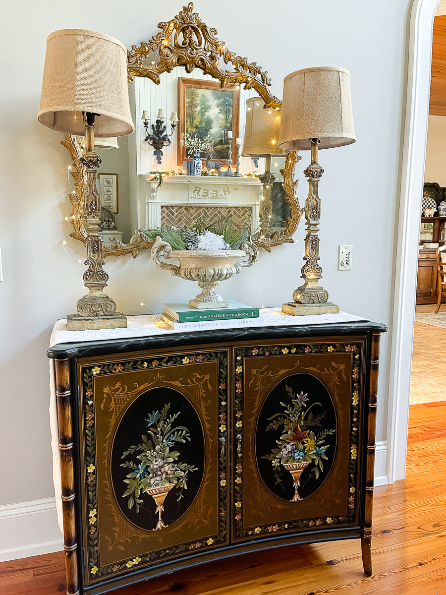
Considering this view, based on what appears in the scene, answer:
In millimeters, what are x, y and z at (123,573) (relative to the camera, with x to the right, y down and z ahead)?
(-316, 872, 1450)

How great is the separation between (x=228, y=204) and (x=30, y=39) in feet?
3.01

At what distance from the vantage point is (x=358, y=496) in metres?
1.71

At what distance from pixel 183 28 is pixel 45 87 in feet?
2.18

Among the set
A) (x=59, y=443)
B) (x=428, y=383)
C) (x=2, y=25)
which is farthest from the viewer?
(x=428, y=383)

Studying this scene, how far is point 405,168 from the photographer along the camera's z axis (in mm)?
2188

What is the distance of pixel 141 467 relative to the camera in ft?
4.75

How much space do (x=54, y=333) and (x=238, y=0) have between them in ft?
4.84

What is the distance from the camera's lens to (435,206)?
812 cm

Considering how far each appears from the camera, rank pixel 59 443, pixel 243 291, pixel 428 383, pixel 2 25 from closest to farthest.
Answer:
1. pixel 59 443
2. pixel 2 25
3. pixel 243 291
4. pixel 428 383

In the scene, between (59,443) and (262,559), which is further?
(262,559)

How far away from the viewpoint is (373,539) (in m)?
1.90

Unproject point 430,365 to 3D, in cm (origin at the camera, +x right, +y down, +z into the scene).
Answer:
(193, 63, 427)

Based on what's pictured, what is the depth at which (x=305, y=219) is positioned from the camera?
6.74 feet

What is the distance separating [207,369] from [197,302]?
281 mm

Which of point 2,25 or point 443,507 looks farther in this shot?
point 443,507

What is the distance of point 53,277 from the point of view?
5.77 ft

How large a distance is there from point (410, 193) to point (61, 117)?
1597 millimetres

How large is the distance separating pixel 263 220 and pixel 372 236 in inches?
23.9

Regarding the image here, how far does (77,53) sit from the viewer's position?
1.29 metres

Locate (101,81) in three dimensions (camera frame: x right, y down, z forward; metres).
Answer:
(-0.35, -0.63, 1.33)

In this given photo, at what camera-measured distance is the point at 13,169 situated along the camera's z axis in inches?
65.4

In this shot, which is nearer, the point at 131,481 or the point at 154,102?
the point at 131,481
